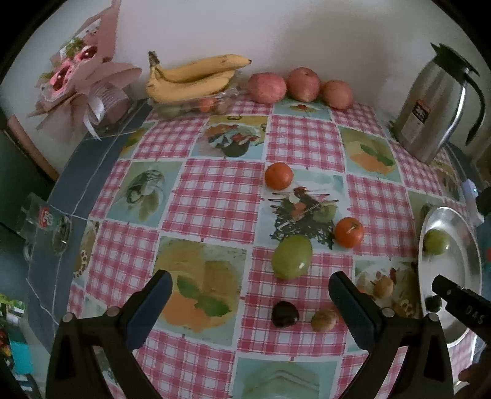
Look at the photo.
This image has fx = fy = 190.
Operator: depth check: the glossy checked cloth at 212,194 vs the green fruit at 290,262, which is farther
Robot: the glossy checked cloth
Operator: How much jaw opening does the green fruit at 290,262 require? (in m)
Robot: about 0.039 m
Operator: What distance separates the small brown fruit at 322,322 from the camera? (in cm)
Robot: about 15.5 cm
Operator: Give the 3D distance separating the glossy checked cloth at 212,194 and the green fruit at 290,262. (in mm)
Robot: about 137 mm
